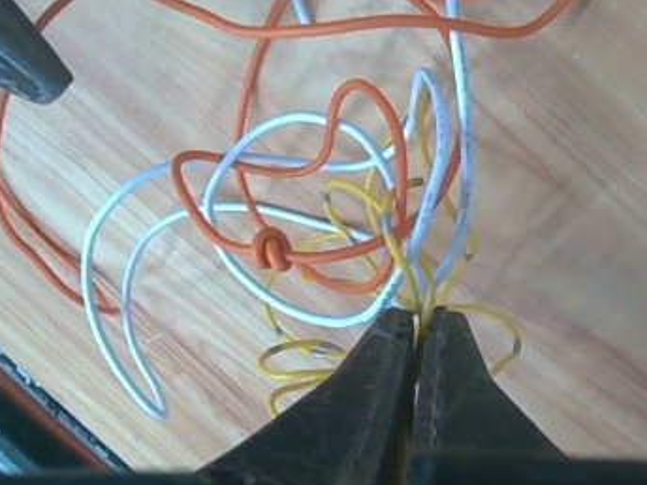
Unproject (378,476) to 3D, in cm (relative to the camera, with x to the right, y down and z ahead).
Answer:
(0.6, 2.3, 8.0)

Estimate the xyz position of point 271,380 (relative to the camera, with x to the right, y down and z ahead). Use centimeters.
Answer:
(-1.3, 3.8, 22.8)

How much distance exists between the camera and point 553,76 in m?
0.147

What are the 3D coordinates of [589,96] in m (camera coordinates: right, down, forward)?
(0.050, -0.027, 0.145)

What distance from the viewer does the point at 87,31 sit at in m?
0.204

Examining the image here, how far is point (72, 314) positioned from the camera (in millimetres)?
261

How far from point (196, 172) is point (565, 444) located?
11.1 cm

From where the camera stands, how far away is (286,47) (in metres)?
0.176

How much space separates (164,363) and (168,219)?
5.3 centimetres

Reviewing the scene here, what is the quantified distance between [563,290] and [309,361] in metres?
0.076

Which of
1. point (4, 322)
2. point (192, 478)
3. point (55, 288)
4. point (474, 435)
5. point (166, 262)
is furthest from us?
point (4, 322)

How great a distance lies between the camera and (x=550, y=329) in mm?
173

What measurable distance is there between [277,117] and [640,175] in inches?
3.17

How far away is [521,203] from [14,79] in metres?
0.097

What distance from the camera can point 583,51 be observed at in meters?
0.142

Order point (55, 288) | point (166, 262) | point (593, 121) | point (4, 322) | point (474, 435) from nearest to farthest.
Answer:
point (474, 435), point (593, 121), point (166, 262), point (55, 288), point (4, 322)

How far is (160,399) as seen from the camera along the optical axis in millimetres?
258

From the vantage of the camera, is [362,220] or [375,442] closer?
[375,442]

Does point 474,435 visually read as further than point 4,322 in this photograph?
No

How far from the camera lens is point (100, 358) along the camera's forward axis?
0.866ft

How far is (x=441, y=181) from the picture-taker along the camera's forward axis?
162 millimetres

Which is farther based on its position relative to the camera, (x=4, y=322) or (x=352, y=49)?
(x=4, y=322)
